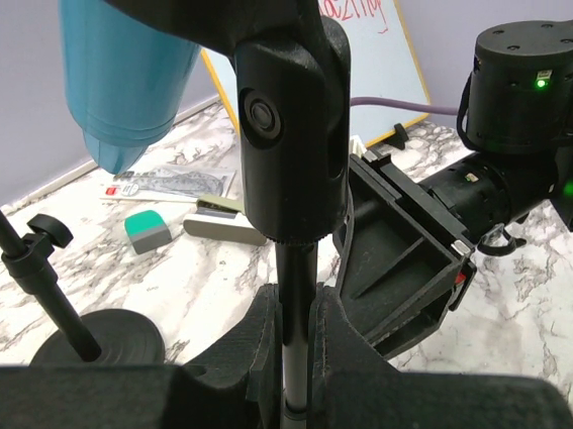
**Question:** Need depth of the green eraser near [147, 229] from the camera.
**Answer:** The green eraser near [147, 229] sits about 18.0 in away.

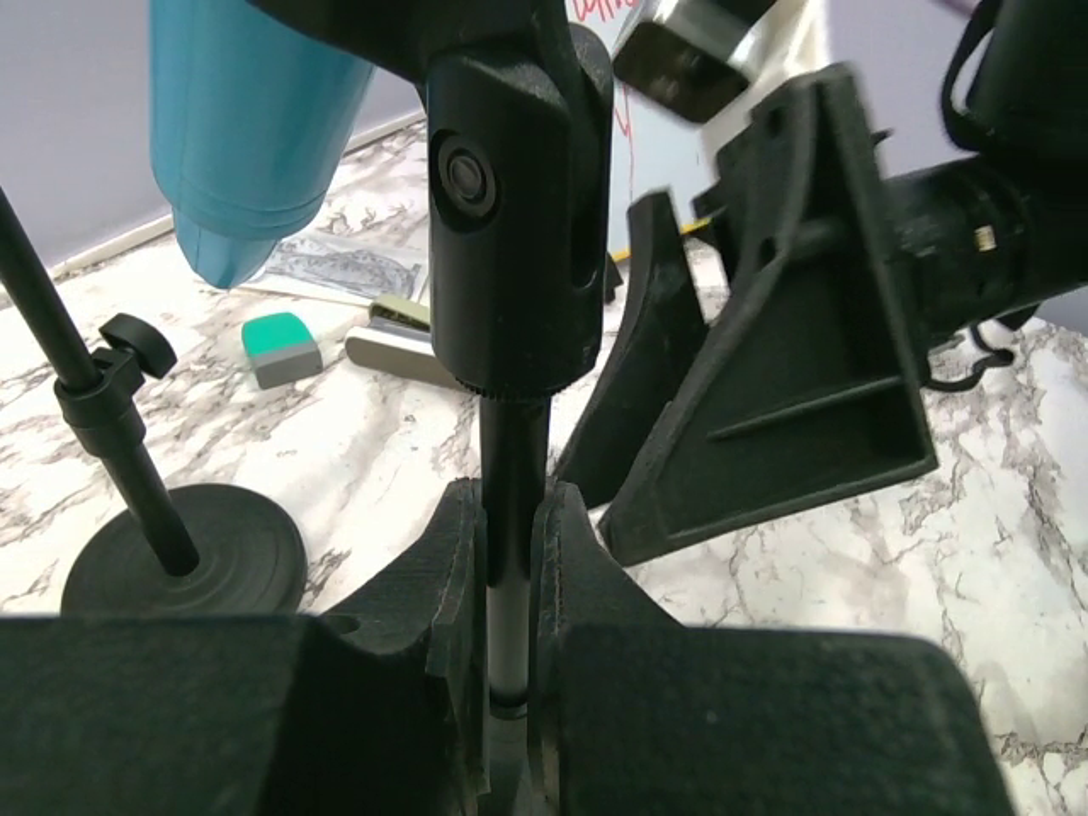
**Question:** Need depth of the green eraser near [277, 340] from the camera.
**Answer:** The green eraser near [277, 340] sits about 17.5 in away.

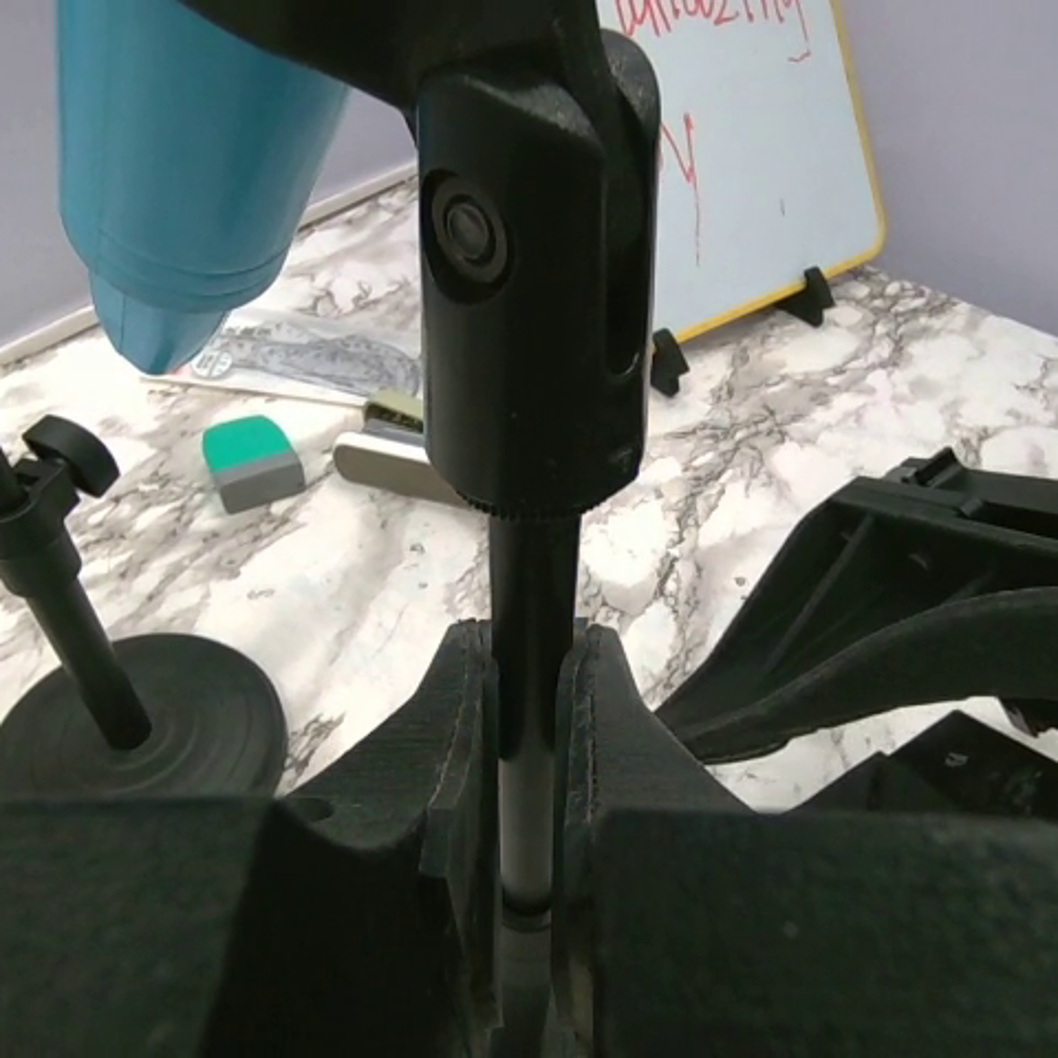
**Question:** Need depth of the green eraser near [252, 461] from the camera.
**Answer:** The green eraser near [252, 461] sits about 17.6 in away.

